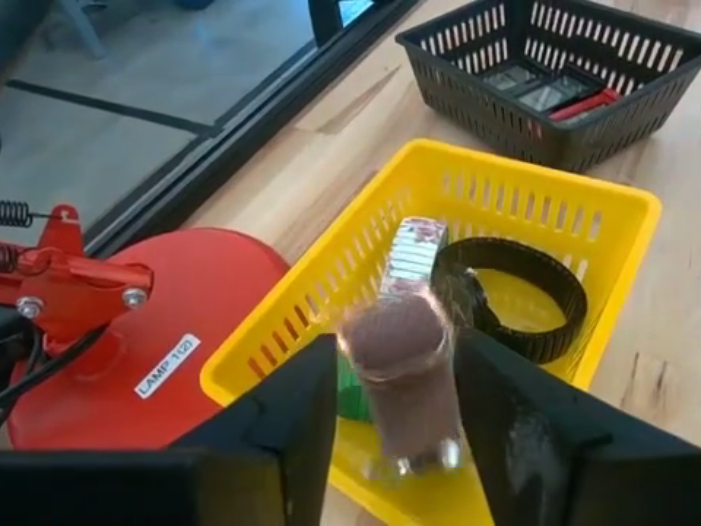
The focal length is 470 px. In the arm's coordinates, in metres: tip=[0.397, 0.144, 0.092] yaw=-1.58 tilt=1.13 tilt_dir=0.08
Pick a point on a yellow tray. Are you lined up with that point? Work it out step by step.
Yellow tray: pixel (618, 219)
Spot straight below the gripper: (404, 363)
Gap right in the image: about 0.087 m
Gap up in the image: about 0.084 m
Image right, in the arm's axes = (cos(yaw), sin(yaw)) = (cos(-1.58), sin(-1.58)) = (-0.009, -1.000)
Image up, in the arm's axes = (-sin(yaw), cos(yaw)) = (1.000, -0.009)
Move = gap right * image right + gap up * image up = 0.087 * (-0.009, -1.000) + 0.084 * (1.000, -0.009) = (0.083, -0.088) m
Target = tip + move = (0.397, 0.144) + (0.083, -0.088) = (0.480, 0.056) m
Distance to move = sqrt(0.083^2 + (-0.088)^2) = 0.121 m
Lined up (within 0.02 m)? 0.121 >= 0.02, so no
